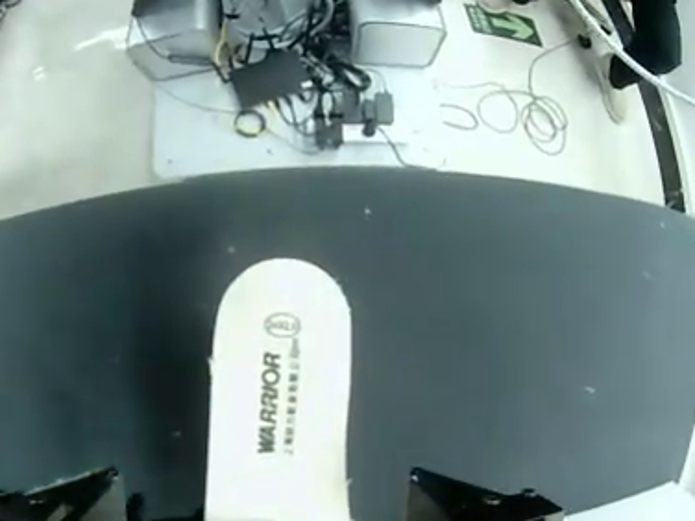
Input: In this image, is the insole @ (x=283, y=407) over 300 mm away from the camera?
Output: No.
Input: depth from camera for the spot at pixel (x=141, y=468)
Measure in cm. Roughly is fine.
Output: Approximately 32 cm.
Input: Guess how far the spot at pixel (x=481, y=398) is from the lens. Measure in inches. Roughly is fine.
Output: Approximately 14 in.
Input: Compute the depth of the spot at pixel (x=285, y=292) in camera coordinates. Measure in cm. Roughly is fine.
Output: Approximately 18 cm.
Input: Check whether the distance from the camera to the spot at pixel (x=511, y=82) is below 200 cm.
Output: Yes.
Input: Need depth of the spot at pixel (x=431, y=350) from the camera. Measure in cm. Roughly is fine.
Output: Approximately 34 cm.
